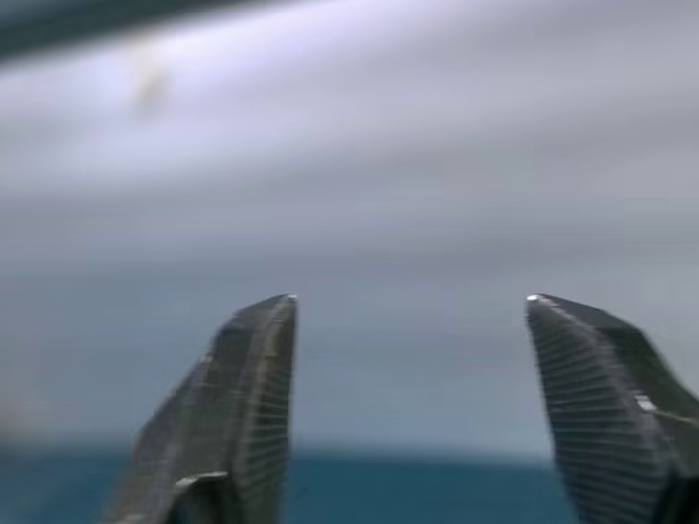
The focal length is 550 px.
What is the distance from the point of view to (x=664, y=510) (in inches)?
2.48

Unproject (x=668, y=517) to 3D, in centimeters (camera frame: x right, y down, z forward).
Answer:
(3.7, 3.0, 6.3)

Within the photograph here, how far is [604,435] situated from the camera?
0.07m

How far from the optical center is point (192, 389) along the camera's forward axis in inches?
2.82

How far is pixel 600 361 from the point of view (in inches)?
3.01

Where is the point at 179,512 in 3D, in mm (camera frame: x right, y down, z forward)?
(-19, 27, 60)

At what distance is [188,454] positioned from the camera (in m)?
0.06

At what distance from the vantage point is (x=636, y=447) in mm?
67

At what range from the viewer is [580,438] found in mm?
80

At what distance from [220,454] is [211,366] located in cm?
1.4

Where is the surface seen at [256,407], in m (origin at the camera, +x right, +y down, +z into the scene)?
(-0.012, 0.019, 0.072)

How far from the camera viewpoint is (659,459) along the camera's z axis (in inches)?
2.50

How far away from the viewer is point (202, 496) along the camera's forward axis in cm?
6.2

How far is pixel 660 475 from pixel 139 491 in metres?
0.06

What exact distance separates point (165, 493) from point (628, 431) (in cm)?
5.6
